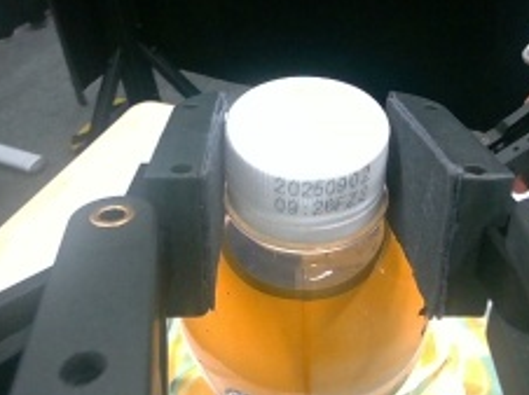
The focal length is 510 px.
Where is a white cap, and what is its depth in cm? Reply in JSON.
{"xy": [307, 125], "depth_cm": 10.4}
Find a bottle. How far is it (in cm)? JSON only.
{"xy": [303, 342], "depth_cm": 10.8}
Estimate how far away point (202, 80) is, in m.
1.765
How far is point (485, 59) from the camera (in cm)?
114.2
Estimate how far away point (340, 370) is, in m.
0.109
